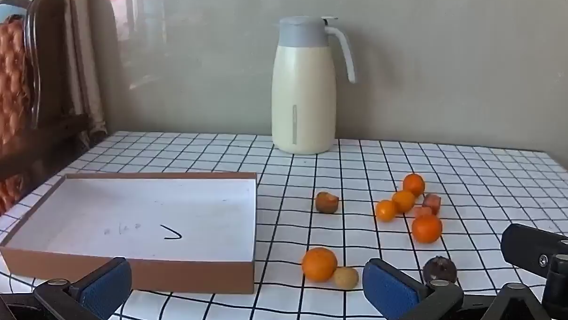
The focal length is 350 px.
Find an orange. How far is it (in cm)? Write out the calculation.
Position in the image: (320, 262)
Edges: (301, 264), (337, 264)
Size in the image = 337 − 301 = 36 px
Physical size ≈ 4.0 cm
Depth = focal length × physical size / size in the image = 350 × 4.0 / 36 = 38.9 cm
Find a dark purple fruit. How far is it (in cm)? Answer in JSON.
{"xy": [438, 268], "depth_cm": 34.6}
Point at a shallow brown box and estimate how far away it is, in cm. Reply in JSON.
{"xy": [184, 232], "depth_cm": 47.8}
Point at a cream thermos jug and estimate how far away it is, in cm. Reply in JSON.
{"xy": [304, 70], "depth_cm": 64.2}
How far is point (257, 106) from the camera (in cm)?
83.4
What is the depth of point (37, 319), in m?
0.077
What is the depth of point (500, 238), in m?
0.413
